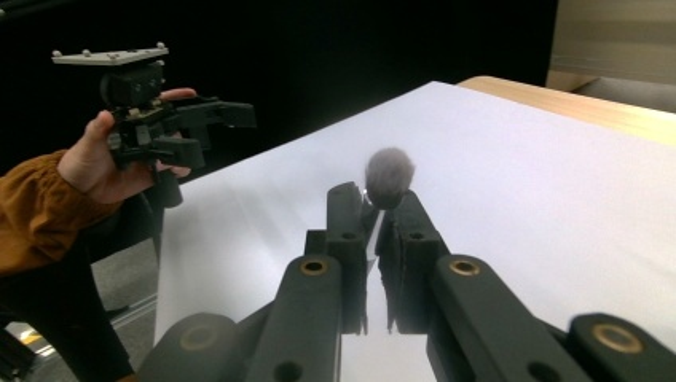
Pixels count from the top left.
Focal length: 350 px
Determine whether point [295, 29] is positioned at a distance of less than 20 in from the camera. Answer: no
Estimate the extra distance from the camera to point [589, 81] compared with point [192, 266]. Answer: around 51.8 in
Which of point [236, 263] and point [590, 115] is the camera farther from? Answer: point [590, 115]
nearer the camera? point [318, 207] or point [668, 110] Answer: point [318, 207]
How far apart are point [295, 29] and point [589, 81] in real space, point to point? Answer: around 63.0 in
